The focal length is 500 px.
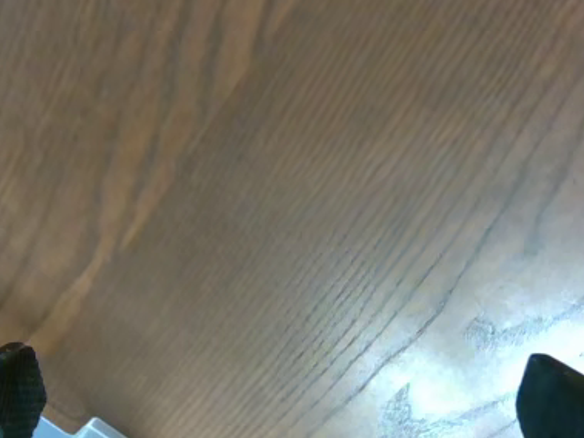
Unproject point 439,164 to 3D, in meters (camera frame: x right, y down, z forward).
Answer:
(0.077, -0.028, 0.262)

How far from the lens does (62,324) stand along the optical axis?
0.33 meters

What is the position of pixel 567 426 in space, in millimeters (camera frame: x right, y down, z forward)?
(43, 32, 80)

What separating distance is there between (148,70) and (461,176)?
0.587ft

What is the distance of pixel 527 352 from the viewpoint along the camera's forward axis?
0.28 m

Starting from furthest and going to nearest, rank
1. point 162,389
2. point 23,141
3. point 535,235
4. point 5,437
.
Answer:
point 162,389 > point 23,141 > point 535,235 > point 5,437

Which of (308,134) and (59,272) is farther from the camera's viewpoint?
(59,272)

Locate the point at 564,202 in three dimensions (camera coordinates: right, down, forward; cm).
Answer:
(13.8, -0.8, 25.7)

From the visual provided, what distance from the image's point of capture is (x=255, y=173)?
0.915 ft

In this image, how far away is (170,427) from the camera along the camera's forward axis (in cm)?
33.2

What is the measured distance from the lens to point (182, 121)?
0.28 meters

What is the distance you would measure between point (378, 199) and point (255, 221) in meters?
0.07

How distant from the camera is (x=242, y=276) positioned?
0.971 feet

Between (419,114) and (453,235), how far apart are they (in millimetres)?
66

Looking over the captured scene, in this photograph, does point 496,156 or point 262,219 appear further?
point 262,219

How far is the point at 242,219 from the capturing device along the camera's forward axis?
0.942 ft

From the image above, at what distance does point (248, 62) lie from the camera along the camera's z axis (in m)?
0.26

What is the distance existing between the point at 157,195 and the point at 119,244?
0.138ft

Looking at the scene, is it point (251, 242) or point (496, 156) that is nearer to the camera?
point (496, 156)

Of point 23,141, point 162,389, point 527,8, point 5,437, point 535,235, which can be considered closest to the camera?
point 5,437

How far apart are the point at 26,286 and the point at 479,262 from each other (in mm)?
281

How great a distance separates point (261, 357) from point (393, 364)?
7.9 cm

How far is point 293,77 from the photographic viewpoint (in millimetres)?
263
